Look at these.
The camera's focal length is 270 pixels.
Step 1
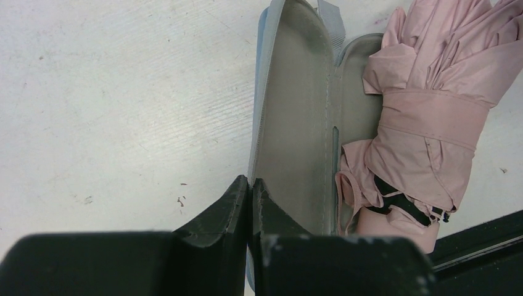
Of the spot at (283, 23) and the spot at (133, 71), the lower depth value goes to the spot at (283, 23).
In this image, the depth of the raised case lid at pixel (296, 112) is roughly 192 millimetres.
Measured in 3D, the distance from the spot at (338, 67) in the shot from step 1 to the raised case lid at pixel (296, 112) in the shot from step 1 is 57 millimetres.
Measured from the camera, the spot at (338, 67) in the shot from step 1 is 213 millimetres away.
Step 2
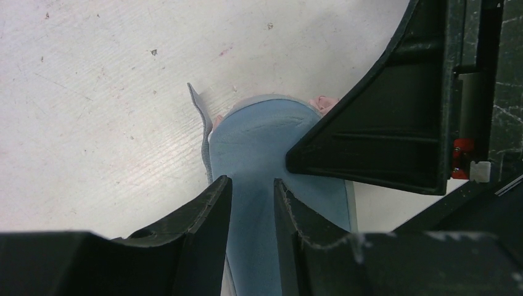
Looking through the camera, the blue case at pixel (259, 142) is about 159 millimetres away.
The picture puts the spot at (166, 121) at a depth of 208 millimetres.
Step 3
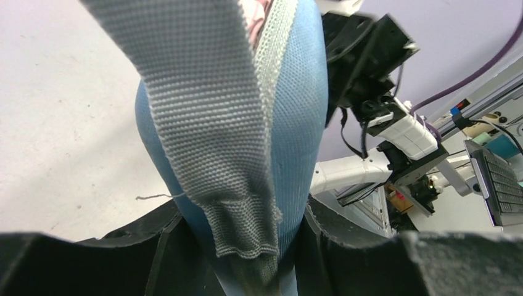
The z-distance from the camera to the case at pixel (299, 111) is 66 millimetres.
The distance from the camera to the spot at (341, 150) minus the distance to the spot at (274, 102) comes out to 759 millimetres.
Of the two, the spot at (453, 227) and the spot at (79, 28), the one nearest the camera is the spot at (79, 28).
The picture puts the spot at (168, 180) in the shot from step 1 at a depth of 233 millimetres.
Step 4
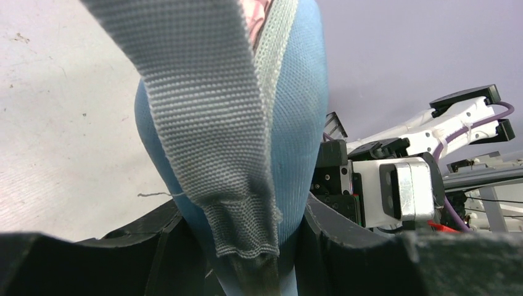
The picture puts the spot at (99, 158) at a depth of 392 millimetres.
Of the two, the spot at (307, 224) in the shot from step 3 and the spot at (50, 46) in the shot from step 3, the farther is the spot at (50, 46) in the shot from step 3.
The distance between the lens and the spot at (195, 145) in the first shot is 231 millimetres.
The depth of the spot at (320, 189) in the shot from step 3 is 530 millimetres.
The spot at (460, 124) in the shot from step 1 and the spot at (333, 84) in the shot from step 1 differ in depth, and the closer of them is the spot at (460, 124) in the shot from step 1.
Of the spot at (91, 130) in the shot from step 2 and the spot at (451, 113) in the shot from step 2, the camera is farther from the spot at (91, 130) in the shot from step 2.
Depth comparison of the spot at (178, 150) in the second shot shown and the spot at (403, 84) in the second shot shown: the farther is the spot at (178, 150) in the second shot shown.
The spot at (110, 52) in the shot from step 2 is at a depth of 207 millimetres.
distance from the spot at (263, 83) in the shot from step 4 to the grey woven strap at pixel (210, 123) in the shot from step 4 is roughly 16 millimetres
